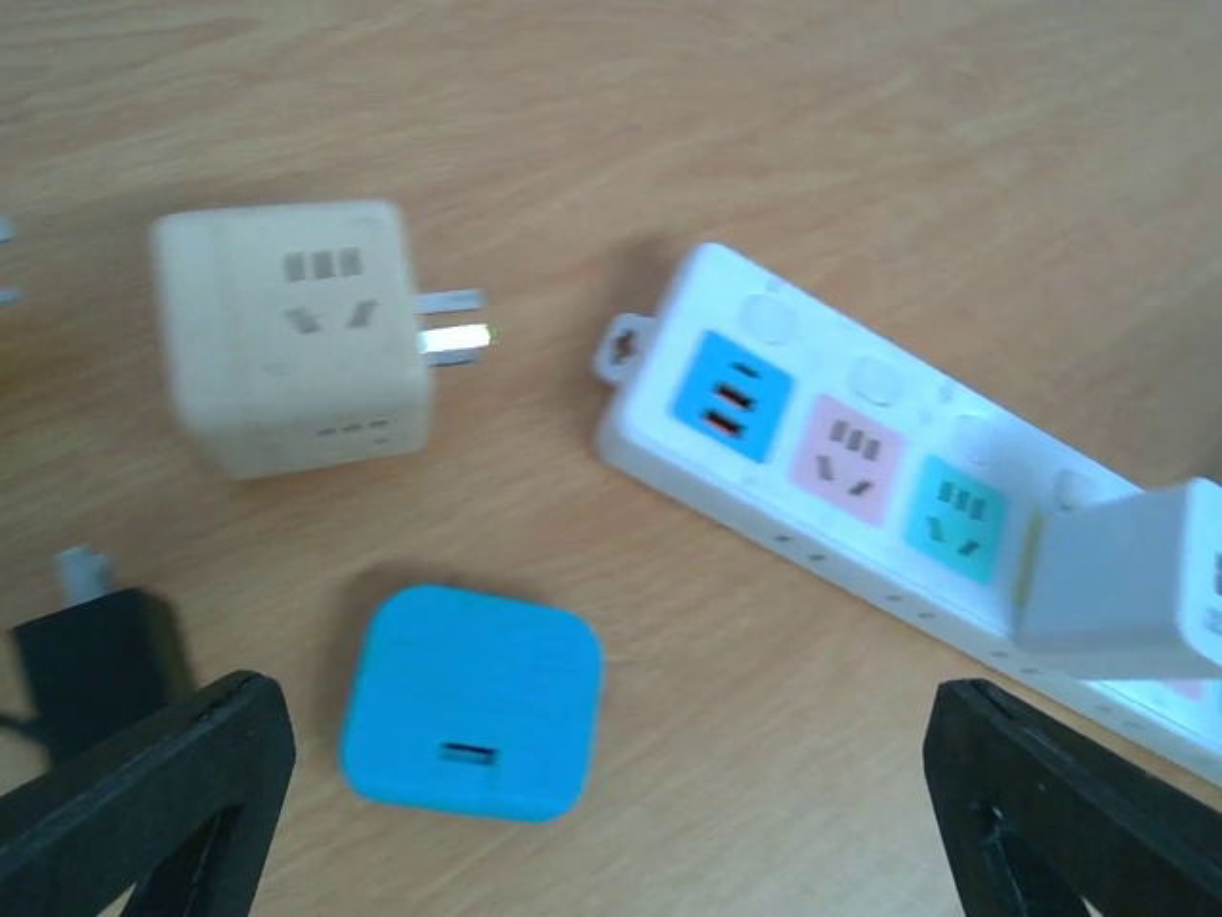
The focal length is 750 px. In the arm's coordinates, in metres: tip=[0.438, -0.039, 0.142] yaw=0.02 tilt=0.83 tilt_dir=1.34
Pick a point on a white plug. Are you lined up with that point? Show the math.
White plug: pixel (1127, 577)
Where the gripper would land, going straight down: (501, 716)
Offset right in the picture ~ 0.165 m
Offset up in the picture ~ 0.038 m
Picture right, in the arm's axes = (cos(yaw), sin(yaw)) = (cos(0.02), sin(0.02)) = (1.000, 0.020)
Picture up, in the arm's axes = (-sin(yaw), cos(yaw)) = (-0.020, 1.000)
Move = offset right * picture right + offset up * picture up = 0.165 * (1.000, 0.020) + 0.038 * (-0.020, 1.000) = (0.164, 0.041) m
New position = tip + move = (0.438, -0.039) + (0.164, 0.041) = (0.602, 0.002) m
Distance to move = sqrt(0.164**2 + 0.041**2) = 0.169 m
Lined up (within 0.02 m)? 0.169 >= 0.02, so no
